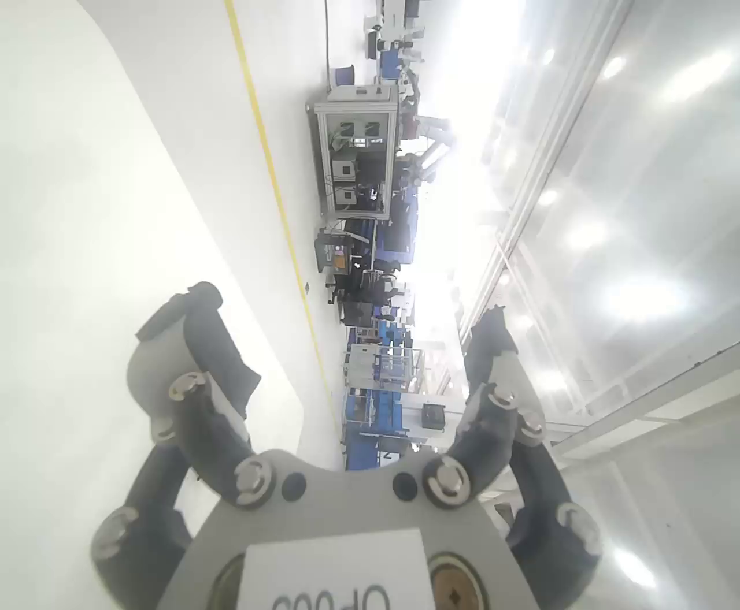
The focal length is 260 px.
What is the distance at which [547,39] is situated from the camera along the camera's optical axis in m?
4.623

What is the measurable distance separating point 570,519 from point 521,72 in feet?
24.962

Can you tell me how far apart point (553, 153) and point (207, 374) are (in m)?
6.662

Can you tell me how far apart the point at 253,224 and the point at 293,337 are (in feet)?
4.322

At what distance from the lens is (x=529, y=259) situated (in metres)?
5.571

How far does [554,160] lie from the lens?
4875 mm

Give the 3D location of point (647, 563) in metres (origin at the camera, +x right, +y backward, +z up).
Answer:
(3.729, -3.285, -3.326)

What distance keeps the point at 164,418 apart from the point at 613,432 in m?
5.861

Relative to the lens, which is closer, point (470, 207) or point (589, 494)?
point (589, 494)

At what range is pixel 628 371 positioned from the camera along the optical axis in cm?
379.7

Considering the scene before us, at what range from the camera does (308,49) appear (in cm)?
260.3

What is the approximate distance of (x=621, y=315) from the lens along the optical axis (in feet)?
12.683

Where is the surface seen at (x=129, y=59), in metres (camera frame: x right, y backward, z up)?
(-0.804, -0.916, 0.868)

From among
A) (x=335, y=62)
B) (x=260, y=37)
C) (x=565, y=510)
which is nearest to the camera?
(x=565, y=510)

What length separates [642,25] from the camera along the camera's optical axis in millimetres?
3543

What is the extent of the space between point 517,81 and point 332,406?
7562 millimetres

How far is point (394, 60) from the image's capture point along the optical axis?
4.137 metres

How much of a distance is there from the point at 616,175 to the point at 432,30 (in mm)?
3981

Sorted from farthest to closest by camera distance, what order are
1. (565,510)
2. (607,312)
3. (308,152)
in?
(607,312), (308,152), (565,510)

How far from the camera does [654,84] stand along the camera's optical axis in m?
3.447

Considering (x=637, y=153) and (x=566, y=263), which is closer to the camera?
(x=637, y=153)

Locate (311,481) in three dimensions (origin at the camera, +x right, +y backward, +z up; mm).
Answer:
(-10, -61, -42)
